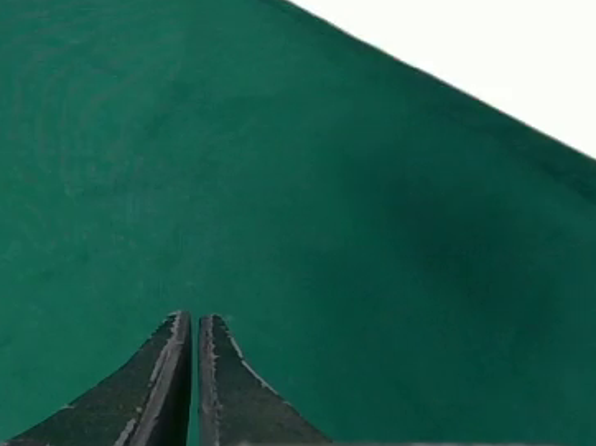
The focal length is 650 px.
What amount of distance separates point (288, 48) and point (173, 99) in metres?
0.05

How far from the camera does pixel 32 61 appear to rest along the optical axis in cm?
24.5

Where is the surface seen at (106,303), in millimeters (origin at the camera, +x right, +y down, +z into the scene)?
(-82, 34, 268)

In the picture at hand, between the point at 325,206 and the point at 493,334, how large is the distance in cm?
7.9

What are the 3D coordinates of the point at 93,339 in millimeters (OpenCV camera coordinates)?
(-89, 51, 273)

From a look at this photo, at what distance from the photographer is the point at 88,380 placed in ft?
0.91

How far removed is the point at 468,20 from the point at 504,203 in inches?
2.52

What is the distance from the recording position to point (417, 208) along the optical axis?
24.3 centimetres

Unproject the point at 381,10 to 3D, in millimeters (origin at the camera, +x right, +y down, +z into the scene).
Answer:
(28, -72, 228)

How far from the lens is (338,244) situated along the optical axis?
0.818ft

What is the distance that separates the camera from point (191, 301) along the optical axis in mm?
263

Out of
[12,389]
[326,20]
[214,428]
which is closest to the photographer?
[214,428]

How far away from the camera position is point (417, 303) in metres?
0.25

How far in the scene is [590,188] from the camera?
0.23 meters

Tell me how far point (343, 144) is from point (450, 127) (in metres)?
0.04

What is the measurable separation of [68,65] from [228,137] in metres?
0.07

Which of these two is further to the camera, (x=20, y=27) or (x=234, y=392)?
(x=20, y=27)

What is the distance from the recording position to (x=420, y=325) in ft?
0.83

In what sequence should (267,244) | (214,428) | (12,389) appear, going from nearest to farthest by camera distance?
(214,428) → (267,244) → (12,389)

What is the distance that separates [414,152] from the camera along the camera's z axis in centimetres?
23.8

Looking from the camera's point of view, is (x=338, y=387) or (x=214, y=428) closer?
(x=214, y=428)

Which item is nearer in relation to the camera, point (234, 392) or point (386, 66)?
point (234, 392)

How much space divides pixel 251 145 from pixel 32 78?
0.299 feet
